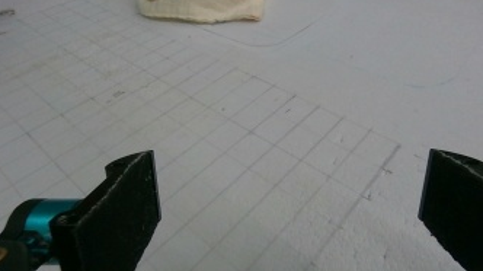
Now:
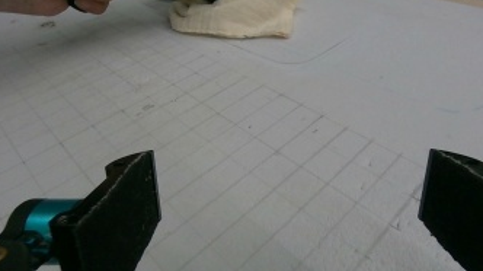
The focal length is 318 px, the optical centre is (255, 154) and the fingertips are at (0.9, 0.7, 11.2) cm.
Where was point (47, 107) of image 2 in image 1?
[10, 97]
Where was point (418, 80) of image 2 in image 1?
[386, 59]
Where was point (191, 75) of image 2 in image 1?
[162, 60]
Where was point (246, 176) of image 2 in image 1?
[221, 156]
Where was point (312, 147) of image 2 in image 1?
[285, 126]
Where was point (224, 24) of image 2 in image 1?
[194, 8]
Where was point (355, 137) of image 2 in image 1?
[327, 115]
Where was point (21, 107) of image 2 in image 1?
out of view
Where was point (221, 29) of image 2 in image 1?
[191, 14]
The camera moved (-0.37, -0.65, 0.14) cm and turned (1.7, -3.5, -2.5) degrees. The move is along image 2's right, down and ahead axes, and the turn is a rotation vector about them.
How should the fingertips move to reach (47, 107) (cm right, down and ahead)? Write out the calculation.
Same point in image 1: (10, 97)
Lens distortion: small
With the camera's turn undone = (10, 97) rotated by (-1.7, 3.5, 2.5) degrees = (43, 99)
Shift in y = 99 - 107 = -8 px, too small to triangulate
Estimated depth: about 24.9 cm
Right of the camera: about -16.5 cm
Down from the camera: about -3.7 cm
From the fingertips = (right, down, depth) - fingertips = (-16.5, -3.7, 24.9) - (0.9, 0.7, 11.2) = (-17.4, -4.4, 13.7) cm
Between the fingers? no
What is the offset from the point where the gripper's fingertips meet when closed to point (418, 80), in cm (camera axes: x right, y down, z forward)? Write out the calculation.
Same point in image 1: (386, 59)
Lens distortion: small
With the camera's turn undone = (386, 59) rotated by (-1.7, 3.5, 2.5) degrees = (412, 73)
Shift in y = 73 - 80 = -7 px, too small to triangulate
Estimated depth: about 24.8 cm
Right of the camera = (x - centre x) * depth / focal length = (418 - 255) * 24.8 / 318 = 12.7 cm
Down from the camera = (y - centre y) * depth / focal length = (80 - 154) * 24.8 / 318 = -5.8 cm
From the fingertips = (right, down, depth) - fingertips = (12.7, -5.8, 24.8) - (0.9, 0.7, 11.2) = (11.8, -6.5, 13.6) cm
Between the fingers? no
